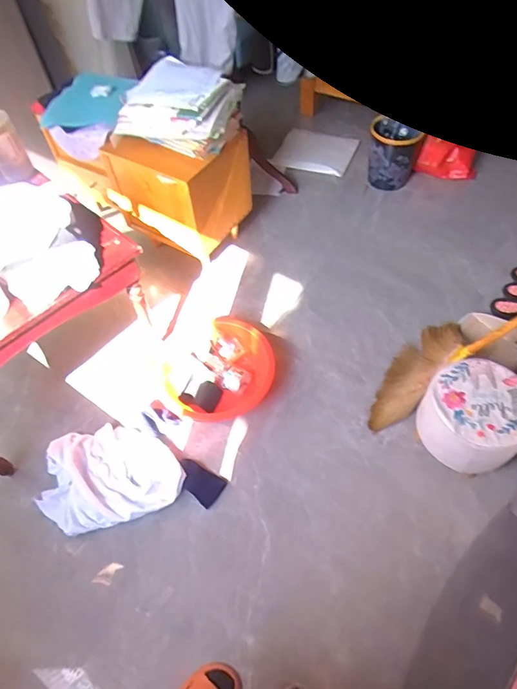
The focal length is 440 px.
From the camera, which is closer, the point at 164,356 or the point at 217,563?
the point at 217,563

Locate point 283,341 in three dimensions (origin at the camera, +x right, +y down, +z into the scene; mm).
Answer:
(90, -10, 1551)

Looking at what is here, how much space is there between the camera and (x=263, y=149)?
2.245m

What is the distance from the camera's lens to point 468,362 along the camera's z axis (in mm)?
1209

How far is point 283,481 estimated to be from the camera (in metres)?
1.277

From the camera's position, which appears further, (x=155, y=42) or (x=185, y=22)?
(x=155, y=42)

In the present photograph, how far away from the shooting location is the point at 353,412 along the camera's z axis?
4.591ft

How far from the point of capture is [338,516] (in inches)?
48.07

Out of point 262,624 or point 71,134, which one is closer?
point 262,624

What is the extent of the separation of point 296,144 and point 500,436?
1.687 metres

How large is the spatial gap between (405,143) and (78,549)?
190.7 cm

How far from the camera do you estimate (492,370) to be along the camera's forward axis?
1.186m

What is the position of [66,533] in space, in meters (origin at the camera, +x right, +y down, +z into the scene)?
(-0.520, 0.511, 1.188)

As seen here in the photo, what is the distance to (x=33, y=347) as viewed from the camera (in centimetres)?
151.8

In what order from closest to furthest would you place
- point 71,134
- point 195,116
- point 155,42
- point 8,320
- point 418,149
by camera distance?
point 8,320 → point 195,116 → point 71,134 → point 418,149 → point 155,42

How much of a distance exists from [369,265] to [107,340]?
3.457ft

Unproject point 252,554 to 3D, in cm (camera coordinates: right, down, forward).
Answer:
(-1.6, 55.6, 116.7)

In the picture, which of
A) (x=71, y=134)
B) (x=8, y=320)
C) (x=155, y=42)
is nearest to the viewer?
(x=8, y=320)

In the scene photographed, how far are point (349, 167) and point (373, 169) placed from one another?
18.5 cm

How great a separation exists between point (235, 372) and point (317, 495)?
44.2 centimetres

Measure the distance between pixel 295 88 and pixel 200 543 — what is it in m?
2.094

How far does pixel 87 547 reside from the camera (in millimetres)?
1194

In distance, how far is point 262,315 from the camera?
162.7cm
